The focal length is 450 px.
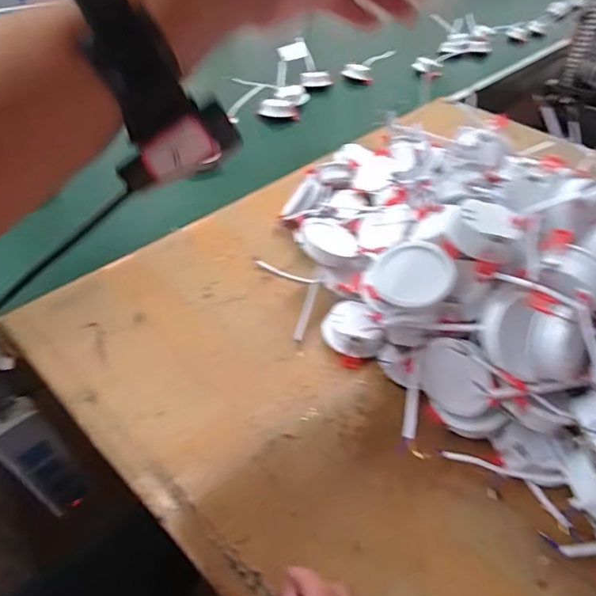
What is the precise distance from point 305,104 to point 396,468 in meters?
0.857

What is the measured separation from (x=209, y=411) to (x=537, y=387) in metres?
0.300

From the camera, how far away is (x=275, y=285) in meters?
0.569

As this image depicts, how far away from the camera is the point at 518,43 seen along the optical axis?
140.8 cm

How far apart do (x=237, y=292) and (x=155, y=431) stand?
19.6 cm

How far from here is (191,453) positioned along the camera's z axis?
416 mm

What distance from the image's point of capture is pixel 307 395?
0.456 meters

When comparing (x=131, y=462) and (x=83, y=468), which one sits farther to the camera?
(x=83, y=468)

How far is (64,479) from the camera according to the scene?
64.4cm

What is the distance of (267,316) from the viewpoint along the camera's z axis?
0.531 meters

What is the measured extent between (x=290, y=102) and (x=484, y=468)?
85.2cm

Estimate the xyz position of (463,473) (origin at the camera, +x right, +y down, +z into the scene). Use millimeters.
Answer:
(146, 154, 383)

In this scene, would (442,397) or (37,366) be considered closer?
(442,397)

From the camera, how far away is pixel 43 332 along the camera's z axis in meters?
0.515

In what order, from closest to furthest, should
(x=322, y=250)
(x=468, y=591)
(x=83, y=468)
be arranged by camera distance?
(x=468, y=591)
(x=322, y=250)
(x=83, y=468)

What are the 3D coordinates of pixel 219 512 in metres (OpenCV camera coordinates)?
(-0.064, 0.179, 0.382)

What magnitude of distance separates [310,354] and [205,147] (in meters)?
0.283

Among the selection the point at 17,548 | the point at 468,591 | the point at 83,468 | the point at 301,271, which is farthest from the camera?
the point at 17,548

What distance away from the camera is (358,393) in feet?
1.495

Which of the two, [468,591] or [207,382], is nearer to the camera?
[468,591]

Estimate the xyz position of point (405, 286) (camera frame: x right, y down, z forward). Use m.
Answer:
(0.100, -0.011, 0.402)

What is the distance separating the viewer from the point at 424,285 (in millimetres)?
391

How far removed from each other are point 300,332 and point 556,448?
0.278 metres
